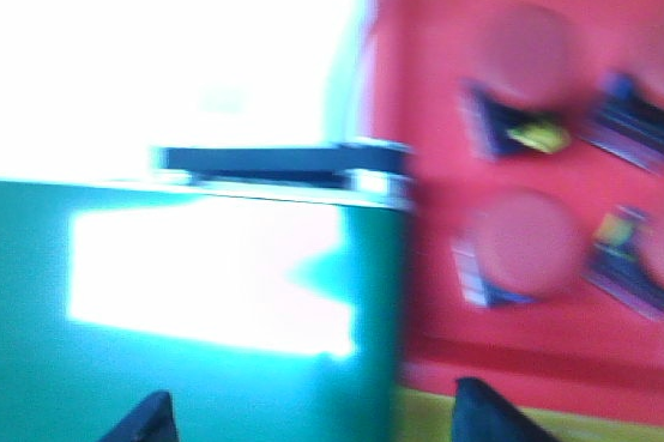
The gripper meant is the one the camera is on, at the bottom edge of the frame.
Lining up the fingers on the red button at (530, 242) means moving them 0.076 m to the right and 0.005 m up.
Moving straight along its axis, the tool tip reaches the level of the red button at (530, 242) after 0.105 m.
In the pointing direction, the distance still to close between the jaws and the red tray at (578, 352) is 0.150 m.
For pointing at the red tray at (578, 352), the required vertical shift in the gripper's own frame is down.
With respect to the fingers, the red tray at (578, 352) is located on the right.
